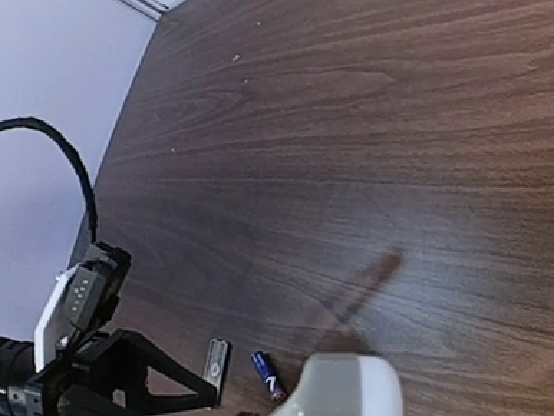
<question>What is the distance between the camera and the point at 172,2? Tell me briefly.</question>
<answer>Looks like 87.9cm.</answer>
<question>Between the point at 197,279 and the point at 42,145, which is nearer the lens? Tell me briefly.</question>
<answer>It's the point at 197,279.</answer>
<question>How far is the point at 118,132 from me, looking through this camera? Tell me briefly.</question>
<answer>Roughly 80.3cm from the viewpoint.</answer>
